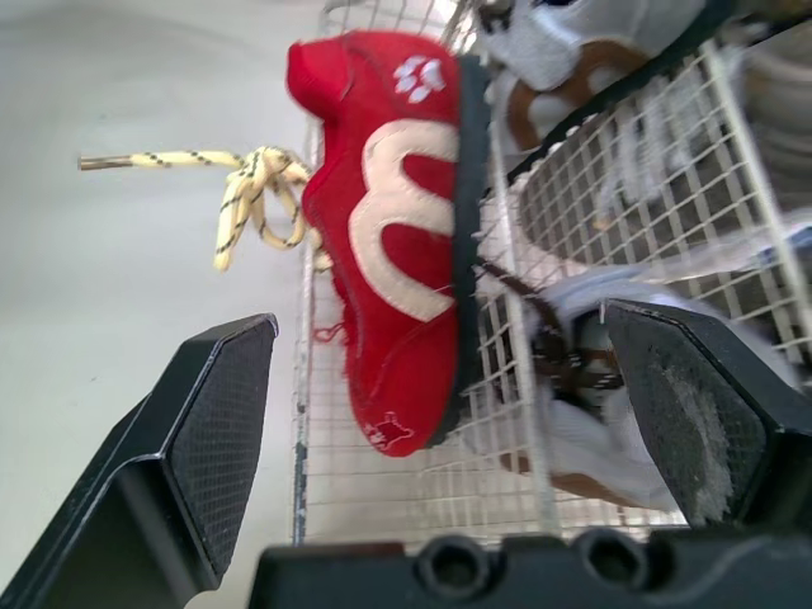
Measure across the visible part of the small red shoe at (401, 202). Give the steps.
Real size ≈ 15.1 cm
Edges: (381, 32), (430, 444)
Size in the image = √((430 - 381)² + (444 - 32)²) = 415 px
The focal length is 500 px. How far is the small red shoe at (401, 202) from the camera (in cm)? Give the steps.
Depth = focal length × real size / size in the image = 500 × 15.1 / 415 = 18.2 cm
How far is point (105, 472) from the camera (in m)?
0.057
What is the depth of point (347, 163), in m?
0.170
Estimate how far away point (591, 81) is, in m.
0.187
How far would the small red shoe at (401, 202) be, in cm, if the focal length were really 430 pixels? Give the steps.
Depth = focal length × real size / size in the image = 430 × 15.1 / 415 = 15.6 cm
